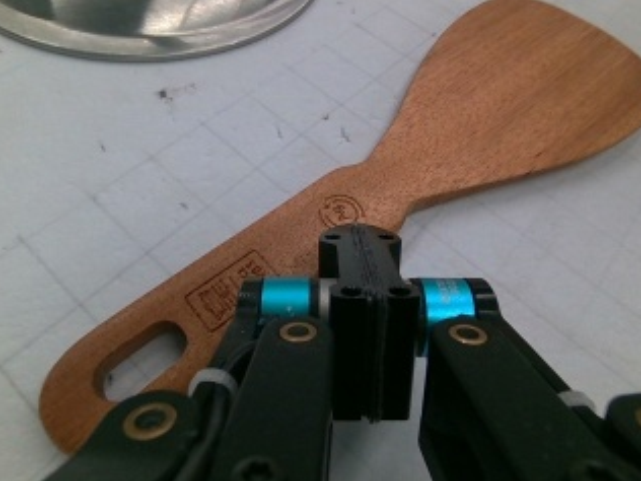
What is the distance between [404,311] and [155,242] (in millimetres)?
72

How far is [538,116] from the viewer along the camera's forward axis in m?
0.150

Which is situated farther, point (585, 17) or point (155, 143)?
point (585, 17)

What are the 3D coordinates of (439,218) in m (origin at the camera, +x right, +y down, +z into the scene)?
(0.035, -0.007, 0.130)

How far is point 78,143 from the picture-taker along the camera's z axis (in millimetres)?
126

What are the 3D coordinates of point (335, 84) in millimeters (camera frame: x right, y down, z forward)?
(5, -54, 153)

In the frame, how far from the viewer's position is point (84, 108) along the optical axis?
13.3 cm

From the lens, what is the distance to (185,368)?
90mm

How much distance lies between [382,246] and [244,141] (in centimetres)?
6.7

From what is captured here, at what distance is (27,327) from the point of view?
0.098 m

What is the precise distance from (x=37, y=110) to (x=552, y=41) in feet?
0.606

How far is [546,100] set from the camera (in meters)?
0.154

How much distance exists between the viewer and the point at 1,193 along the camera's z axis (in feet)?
0.377

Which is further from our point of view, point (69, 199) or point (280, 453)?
point (69, 199)

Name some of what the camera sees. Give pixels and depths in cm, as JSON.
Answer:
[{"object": "spatula", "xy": [510, 110], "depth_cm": 14.9}]

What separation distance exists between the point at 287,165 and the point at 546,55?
11.2cm

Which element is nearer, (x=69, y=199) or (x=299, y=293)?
(x=299, y=293)

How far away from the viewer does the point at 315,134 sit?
0.140m
